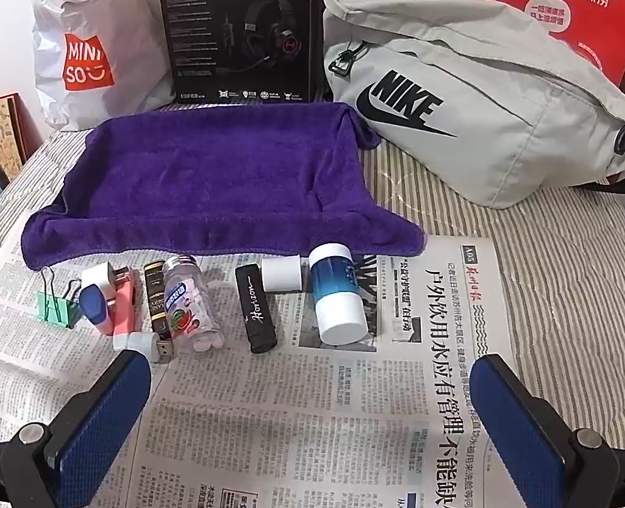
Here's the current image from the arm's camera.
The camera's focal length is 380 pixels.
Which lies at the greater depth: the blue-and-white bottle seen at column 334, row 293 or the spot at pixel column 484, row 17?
spot at pixel column 484, row 17
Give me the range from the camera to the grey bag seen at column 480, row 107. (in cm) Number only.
32
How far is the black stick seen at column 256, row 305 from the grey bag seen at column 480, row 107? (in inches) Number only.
11
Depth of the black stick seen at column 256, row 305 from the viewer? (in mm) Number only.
291
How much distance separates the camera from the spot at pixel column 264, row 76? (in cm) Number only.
49
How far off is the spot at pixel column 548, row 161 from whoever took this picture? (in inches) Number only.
12
